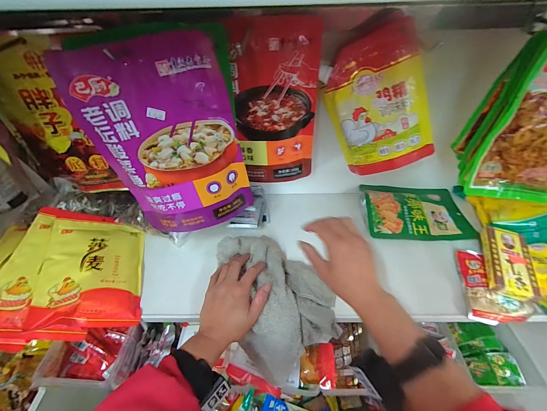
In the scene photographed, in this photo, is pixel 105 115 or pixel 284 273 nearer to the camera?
pixel 105 115

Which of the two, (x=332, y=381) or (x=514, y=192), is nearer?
(x=514, y=192)

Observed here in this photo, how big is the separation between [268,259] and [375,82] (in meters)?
0.33

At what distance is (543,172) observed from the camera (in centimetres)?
35.8

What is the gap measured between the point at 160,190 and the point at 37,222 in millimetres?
289

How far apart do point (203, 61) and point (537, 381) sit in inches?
33.97

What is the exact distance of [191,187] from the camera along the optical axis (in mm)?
417

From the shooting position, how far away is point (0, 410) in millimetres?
984

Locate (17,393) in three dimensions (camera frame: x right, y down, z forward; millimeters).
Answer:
(-999, 734, 1021)

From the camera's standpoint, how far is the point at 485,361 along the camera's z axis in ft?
1.98

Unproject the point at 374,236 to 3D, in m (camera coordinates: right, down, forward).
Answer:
(0.202, 0.063, 0.522)

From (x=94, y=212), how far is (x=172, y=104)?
0.34 meters

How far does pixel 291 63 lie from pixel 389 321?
37.0 centimetres

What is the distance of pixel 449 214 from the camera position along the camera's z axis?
0.57 meters

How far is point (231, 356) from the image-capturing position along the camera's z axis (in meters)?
0.54

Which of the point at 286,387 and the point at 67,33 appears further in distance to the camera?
the point at 286,387

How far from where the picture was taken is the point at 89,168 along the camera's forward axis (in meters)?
0.45

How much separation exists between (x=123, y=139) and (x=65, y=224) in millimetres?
272

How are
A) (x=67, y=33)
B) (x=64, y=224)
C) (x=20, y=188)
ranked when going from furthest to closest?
(x=20, y=188) > (x=64, y=224) > (x=67, y=33)

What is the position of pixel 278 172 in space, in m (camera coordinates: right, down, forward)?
(0.011, -0.065, 0.519)

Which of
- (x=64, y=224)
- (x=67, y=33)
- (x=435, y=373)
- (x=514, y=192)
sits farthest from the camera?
(x=64, y=224)

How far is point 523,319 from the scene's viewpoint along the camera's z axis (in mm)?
400

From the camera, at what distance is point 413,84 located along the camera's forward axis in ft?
1.21
